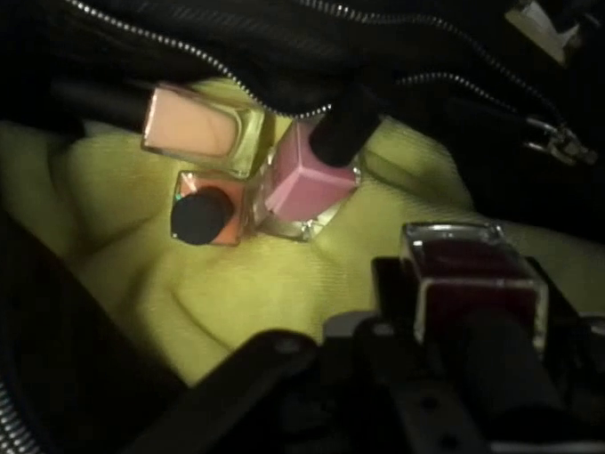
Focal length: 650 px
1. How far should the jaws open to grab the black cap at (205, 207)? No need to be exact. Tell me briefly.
About 23 mm, judging by the image.
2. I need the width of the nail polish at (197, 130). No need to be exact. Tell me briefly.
Maybe 26 mm.
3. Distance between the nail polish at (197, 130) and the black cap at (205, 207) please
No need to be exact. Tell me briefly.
About 37 mm, straight-line.
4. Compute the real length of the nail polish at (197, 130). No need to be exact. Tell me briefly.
About 81 mm, I think.
